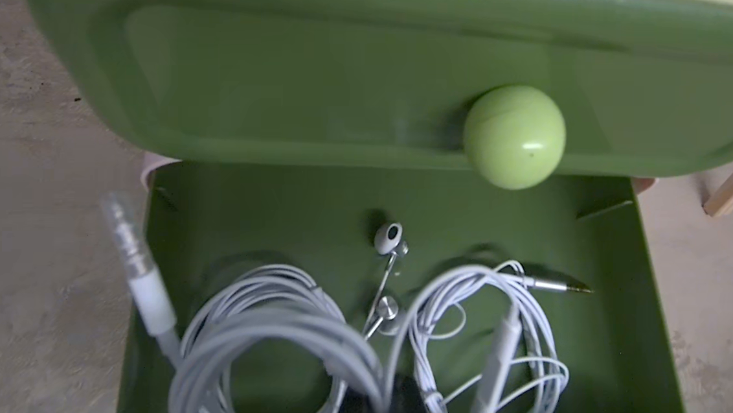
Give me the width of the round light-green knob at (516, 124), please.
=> 2.2 centimeters wide.
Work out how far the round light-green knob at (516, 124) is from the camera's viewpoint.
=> It's roughly 9.7 centimeters from the lens.
